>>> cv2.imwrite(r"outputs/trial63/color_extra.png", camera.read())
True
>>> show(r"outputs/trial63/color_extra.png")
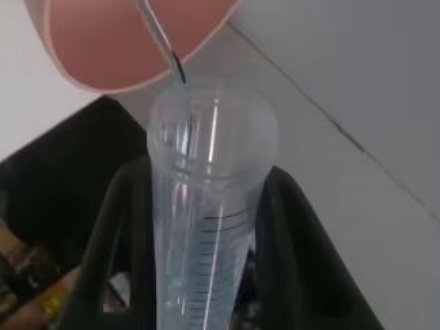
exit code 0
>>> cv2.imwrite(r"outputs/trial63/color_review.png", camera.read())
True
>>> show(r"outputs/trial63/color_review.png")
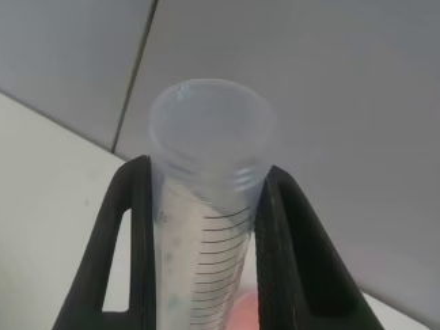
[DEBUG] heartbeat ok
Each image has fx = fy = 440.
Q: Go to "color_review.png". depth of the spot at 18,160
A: It's about 0.389 m away.
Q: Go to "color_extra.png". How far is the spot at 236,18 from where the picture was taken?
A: 0.445 m.
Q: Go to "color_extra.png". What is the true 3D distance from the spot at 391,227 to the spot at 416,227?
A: About 0.026 m, straight-line.
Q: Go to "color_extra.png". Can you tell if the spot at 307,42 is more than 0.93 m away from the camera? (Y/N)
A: N
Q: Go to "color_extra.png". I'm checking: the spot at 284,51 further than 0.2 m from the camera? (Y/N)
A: Y
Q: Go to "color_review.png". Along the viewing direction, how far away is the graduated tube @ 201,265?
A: Estimated at 0.126 m.
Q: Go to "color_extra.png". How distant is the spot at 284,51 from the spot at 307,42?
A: ~0.033 m
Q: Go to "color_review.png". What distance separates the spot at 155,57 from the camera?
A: Close to 0.313 m.
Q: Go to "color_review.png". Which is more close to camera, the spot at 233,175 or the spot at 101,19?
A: The spot at 233,175 is in front.
